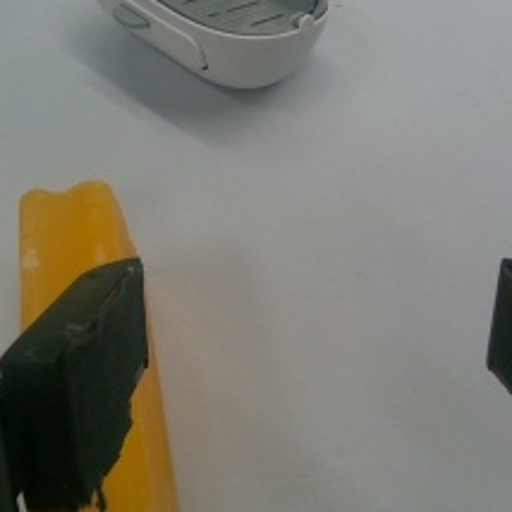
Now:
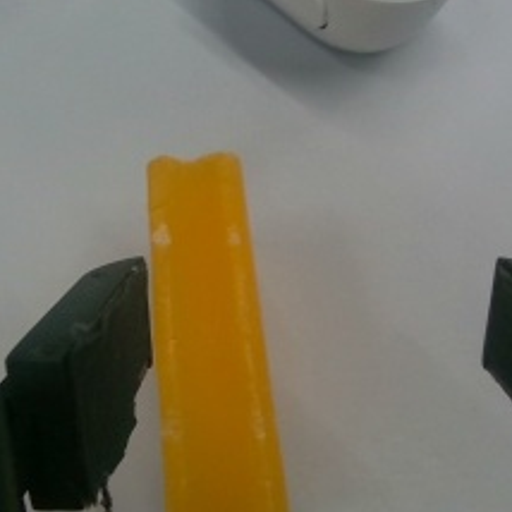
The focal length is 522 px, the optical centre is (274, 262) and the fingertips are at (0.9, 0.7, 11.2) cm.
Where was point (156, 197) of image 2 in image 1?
[27, 226]
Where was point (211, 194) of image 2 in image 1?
[80, 219]
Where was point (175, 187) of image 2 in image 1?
[45, 216]
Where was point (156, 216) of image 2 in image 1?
[26, 243]
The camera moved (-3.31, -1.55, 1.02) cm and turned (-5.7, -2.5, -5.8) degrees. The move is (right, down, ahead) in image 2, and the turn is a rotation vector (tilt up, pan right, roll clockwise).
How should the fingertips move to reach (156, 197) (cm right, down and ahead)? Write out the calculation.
In image 1: (27, 226)
Lens distortion: small
Without the rotation = (27, 226) rotated by (5.7, 2.5, 5.8) degrees = (59, 151)
Disparity in x = 59 - 156 = -97 px
Pixels from centre = 59 - 274 = -215 px
Depth = (focal length * move right - pixels from centre * move ahead) / disparity = (522 * (-3.31) - (-215) * 1.02) / (-97) = (-1727.82 - (-219.3)) / (-97) = -1508.52 / (-97) = 15.6 cm
Right of the camera = (x - centre x) * depth / focal length = (156 - 274) * 15.6 / 522 = -3.5 cm
Down from the camera = (y - centre y) * depth / focal length = (197 - 262) * 15.6 / 522 = -1.9 cm
From the fingertips = (right, down, depth) - fingertips = (-3.5, -1.9, 15.6) - (0.9, 0.7, 11.2) = (-4.4, -2.6, 4.4) cm
Is that point where the fingertips would close? no
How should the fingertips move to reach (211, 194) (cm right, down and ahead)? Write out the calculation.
In image 1: (80, 219)
Lens distortion: small
Without the rotation = (80, 219) rotated by (5.7, 2.5, 5.8) degrees = (111, 149)
Disparity in x = 111 - 211 = -100 px
Pixels from centre = 111 - 274 = -163 px
Depth = (focal length * move right - pixels from centre * move ahead) / disparity = (522 * (-3.31) - (-163) * 1.02) / (-100) = (-1727.82 - (-166.26)) / (-100) = -1561.56 / (-100) = 15.6 cm
Right of the camera = (x - centre x) * depth / focal length = (211 - 274) * 15.6 / 522 = -1.9 cm
Down from the camera = (y - centre y) * depth / focal length = (194 - 262) * 15.6 / 522 = -2.0 cm
From the fingertips = (right, down, depth) - fingertips = (-1.9, -2.0, 15.6) - (0.9, 0.7, 11.2) = (-2.8, -2.7, 4.4) cm
Is that point where the fingertips would close? no
